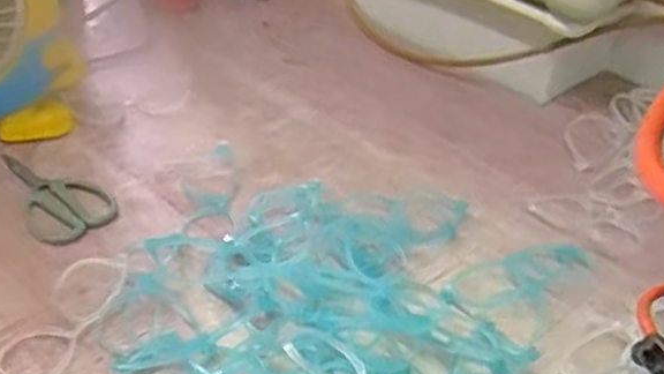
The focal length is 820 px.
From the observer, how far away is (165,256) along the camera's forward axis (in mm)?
683

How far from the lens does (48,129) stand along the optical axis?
0.82 meters

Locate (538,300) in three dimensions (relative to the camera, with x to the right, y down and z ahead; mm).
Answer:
(168, 93, 672)

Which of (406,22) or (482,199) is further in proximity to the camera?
(406,22)

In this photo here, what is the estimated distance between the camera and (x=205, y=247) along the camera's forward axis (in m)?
0.70

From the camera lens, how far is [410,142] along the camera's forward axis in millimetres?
883

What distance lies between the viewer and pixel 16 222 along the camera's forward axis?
0.74 m

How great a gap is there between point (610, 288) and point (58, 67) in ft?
1.80

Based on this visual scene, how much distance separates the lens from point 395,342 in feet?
2.07

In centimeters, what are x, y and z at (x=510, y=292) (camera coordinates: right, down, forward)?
(14.6, 8.7, 68.0)

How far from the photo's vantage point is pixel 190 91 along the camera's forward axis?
91.1 cm

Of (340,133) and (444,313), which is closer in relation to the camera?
(444,313)

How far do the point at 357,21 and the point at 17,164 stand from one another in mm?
486

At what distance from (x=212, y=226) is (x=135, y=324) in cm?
13.0

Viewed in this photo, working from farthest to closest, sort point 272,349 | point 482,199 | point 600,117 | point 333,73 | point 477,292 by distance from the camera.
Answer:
point 333,73 → point 600,117 → point 482,199 → point 477,292 → point 272,349

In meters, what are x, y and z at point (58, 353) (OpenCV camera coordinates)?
(-0.209, 0.127, 0.608)

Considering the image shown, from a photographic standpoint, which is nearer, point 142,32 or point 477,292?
point 477,292

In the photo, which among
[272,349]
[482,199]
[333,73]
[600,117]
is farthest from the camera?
[333,73]

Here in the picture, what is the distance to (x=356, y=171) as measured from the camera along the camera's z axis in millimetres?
828

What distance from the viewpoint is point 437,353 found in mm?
619

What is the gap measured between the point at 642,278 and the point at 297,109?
398 mm

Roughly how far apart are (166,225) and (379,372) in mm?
253

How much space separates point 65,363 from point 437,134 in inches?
18.62
